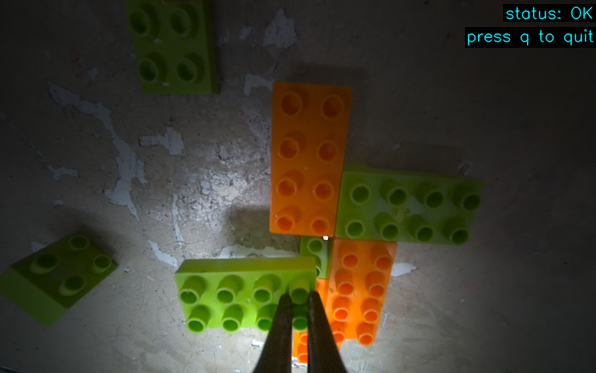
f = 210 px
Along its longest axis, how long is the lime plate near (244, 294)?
Approximately 2.3 inches.
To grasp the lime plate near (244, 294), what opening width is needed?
Approximately 1.2 inches.
